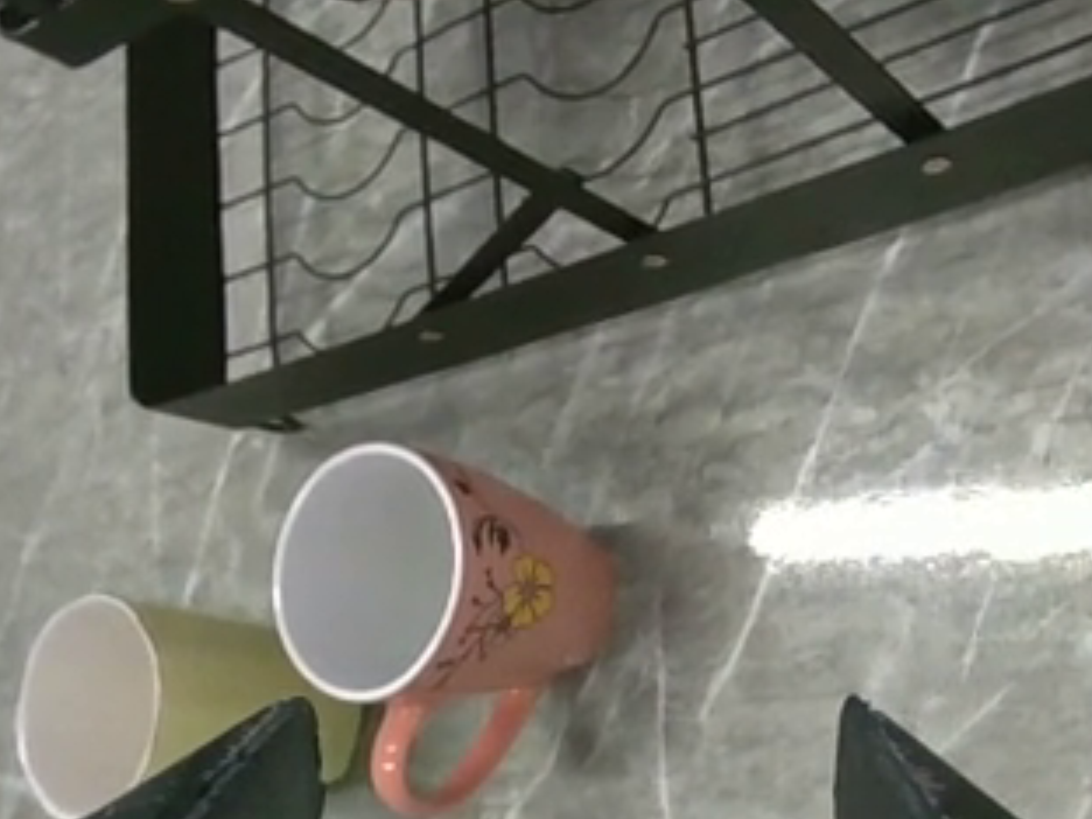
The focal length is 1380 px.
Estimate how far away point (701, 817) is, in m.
0.469
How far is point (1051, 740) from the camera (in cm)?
40.5
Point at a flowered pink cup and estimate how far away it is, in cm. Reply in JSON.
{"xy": [393, 631], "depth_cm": 46.5}
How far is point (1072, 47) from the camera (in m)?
0.423
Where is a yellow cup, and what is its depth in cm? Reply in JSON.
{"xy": [127, 684], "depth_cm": 51.5}
